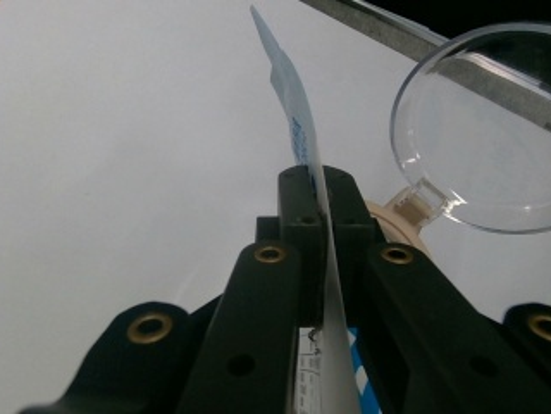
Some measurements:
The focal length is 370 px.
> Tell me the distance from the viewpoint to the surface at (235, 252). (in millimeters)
about 247 mm
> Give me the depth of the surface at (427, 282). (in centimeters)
about 6.9 cm
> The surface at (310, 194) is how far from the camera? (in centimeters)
about 10.2 cm
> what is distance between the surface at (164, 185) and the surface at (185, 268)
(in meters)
about 0.060 m
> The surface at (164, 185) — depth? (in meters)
about 0.257 m
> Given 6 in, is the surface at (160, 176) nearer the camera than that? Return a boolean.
false
